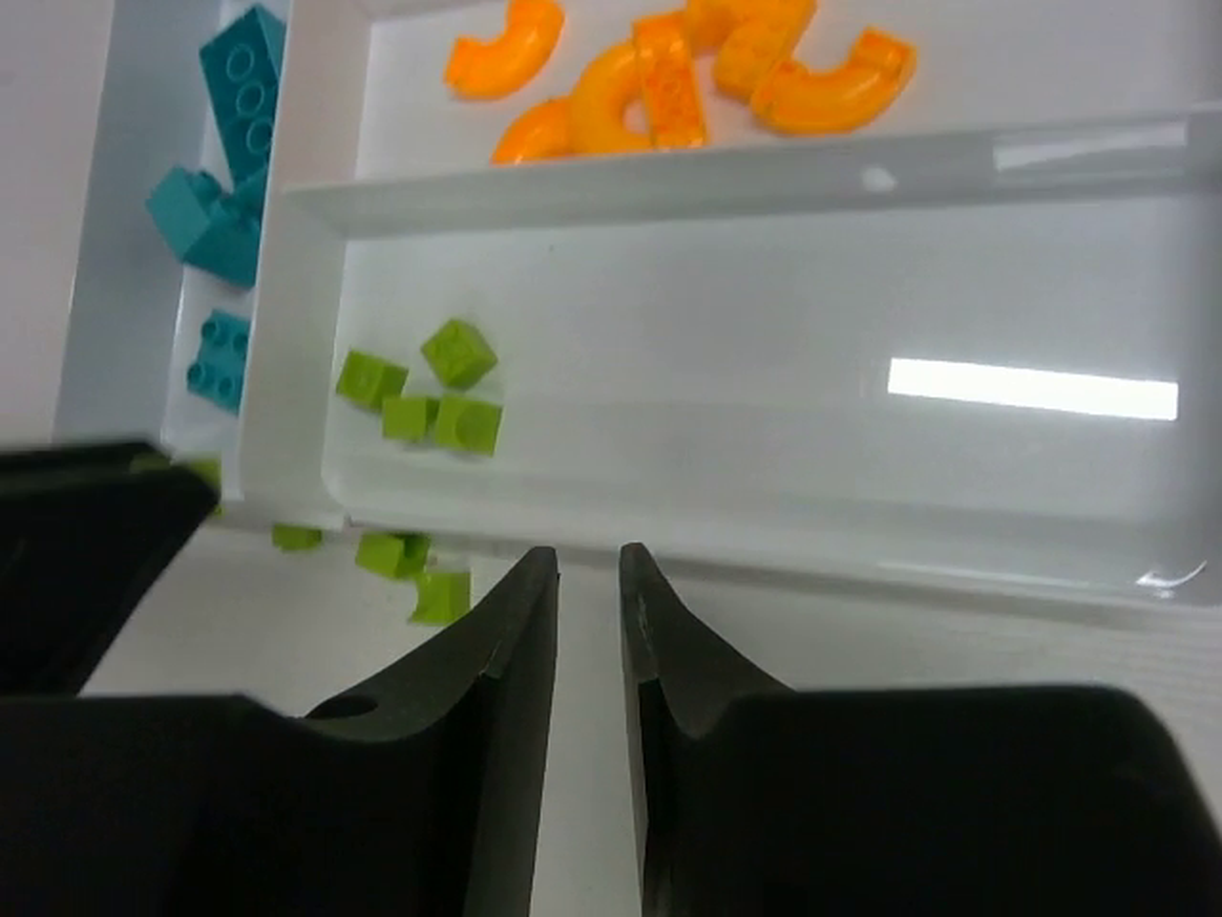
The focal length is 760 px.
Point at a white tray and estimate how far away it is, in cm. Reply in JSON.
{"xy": [718, 325], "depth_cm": 21.6}
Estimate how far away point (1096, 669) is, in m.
0.18
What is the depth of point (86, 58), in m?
0.34
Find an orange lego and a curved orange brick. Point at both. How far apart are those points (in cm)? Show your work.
Orange lego: pixel (799, 100), depth ≈ 20.5 cm
Curved orange brick: pixel (608, 86), depth ≈ 22.2 cm
Difference in the image plane ≈ 5.4 cm
Depth difference = 22.2 - 20.5 = 1.7 cm
Straight-line distance = √(difference in the image plane² + depth difference²) = √(5.4² + 1.7²) = 5.7 cm
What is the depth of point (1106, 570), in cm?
17.7
